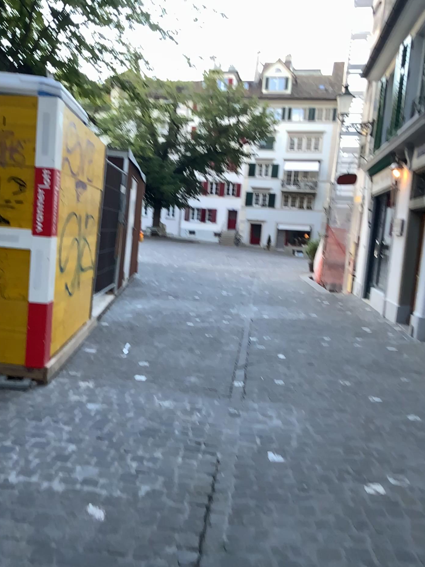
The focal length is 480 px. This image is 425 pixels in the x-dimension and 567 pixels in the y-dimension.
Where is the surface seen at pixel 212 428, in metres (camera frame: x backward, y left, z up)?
(-3.17, 0.00, -0.94)

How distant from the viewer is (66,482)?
93.6 inches

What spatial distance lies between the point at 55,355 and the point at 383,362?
3149 mm

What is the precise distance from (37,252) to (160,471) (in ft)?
6.32

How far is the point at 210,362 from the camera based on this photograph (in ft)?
16.2

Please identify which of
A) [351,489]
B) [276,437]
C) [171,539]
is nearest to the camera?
[171,539]

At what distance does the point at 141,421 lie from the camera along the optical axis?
3286mm

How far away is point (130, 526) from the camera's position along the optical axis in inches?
82.5

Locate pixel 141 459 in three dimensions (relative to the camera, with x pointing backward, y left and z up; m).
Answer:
(-2.71, 0.39, -0.98)

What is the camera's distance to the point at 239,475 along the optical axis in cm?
258

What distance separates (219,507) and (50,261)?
2325 mm

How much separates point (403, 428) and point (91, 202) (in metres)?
3.35

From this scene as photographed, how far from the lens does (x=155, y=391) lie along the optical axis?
405cm

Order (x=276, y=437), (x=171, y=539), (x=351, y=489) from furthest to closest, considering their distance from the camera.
1. (x=276, y=437)
2. (x=351, y=489)
3. (x=171, y=539)

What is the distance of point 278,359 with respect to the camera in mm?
4837

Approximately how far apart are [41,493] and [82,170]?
3.09 metres

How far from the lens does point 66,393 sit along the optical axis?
366 cm

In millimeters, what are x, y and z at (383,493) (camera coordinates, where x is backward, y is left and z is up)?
(-2494, -874, -1078)

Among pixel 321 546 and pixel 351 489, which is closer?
pixel 321 546

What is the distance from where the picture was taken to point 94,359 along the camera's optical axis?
4.68 meters

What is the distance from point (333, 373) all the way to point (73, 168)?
3043mm

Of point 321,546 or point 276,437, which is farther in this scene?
point 276,437
